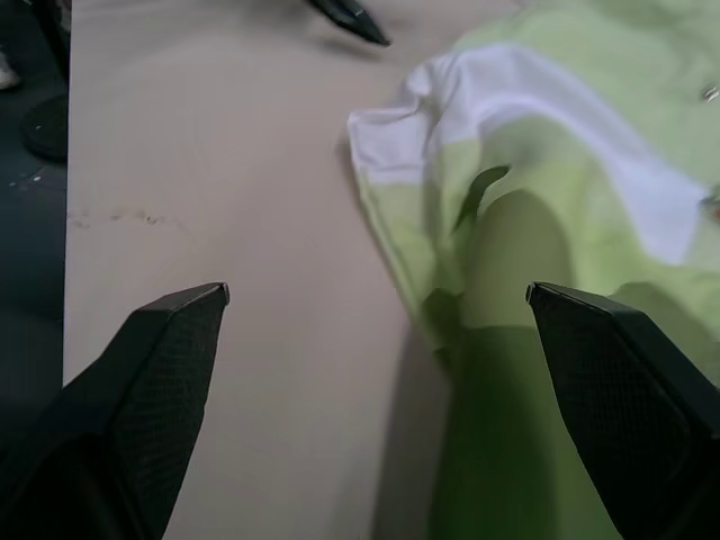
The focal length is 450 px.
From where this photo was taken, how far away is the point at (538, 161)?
Estimated at 170 millimeters.

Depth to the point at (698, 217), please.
It's roughly 175 millimeters from the lens.

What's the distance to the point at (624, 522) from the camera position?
The point at (624, 522) sits about 67 millimeters away.

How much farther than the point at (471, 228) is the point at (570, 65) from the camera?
Something like 58 millimeters.

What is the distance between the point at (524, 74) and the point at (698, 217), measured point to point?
Just about 100 millimeters.

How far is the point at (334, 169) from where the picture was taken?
Roughly 215 millimeters.

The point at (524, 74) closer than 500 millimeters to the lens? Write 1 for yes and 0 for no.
1

